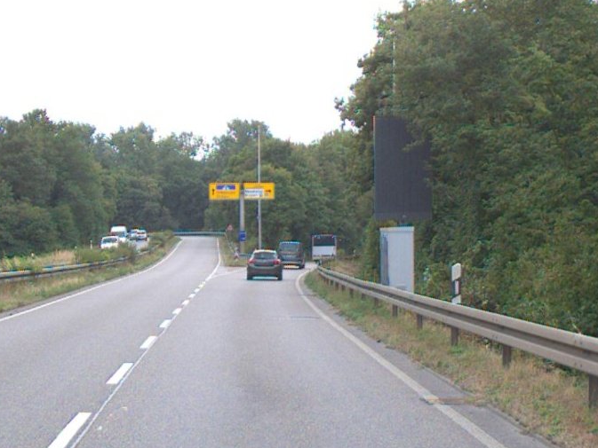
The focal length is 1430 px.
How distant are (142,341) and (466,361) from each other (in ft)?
23.0

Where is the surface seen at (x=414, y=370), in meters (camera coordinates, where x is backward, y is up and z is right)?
(-18.25, -1.78, 1.47)

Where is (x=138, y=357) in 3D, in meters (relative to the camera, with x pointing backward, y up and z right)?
(-19.94, -1.77, -2.24)

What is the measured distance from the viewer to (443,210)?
157ft

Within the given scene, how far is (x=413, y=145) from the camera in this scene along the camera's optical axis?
3931 cm

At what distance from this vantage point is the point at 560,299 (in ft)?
85.9

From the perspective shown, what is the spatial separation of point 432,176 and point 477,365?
84.2 feet

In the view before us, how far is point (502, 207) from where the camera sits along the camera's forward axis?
34.1 meters

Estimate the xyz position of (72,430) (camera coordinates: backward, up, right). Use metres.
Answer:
(-11.78, -1.63, -1.87)

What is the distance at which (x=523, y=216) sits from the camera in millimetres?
32810

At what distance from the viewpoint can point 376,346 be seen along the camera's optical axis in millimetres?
22645

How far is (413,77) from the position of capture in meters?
38.7

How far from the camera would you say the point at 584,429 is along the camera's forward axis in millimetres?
11342

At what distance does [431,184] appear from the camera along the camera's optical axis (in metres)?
40.9
